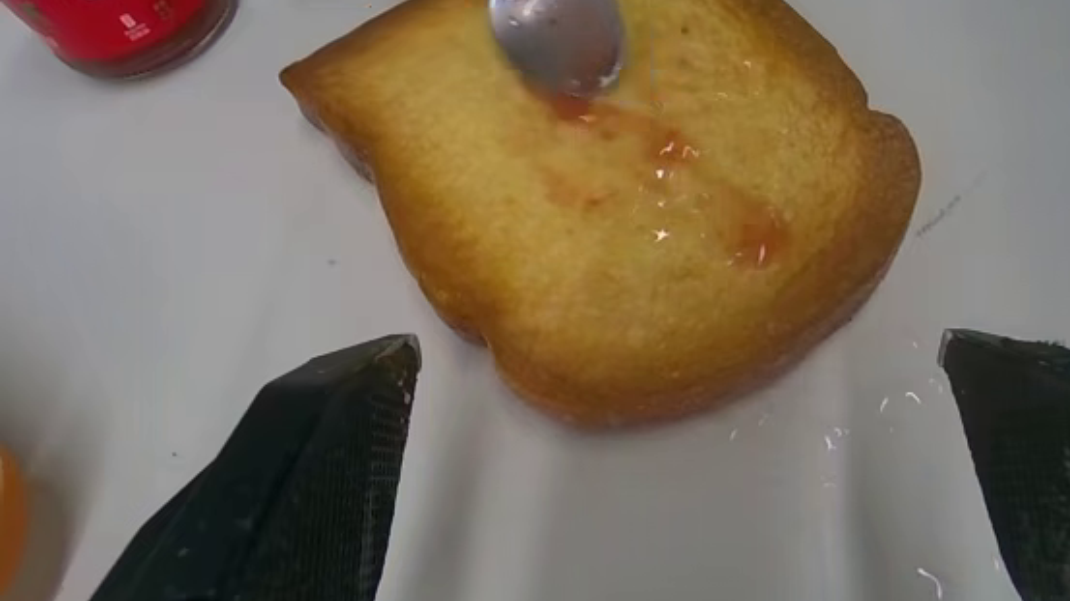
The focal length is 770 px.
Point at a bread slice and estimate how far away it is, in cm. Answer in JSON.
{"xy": [651, 248], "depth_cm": 15.1}
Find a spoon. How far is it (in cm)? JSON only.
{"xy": [556, 24], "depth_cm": 16.9}
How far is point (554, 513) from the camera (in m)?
0.15
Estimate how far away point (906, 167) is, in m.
0.15
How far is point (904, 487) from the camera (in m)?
0.14
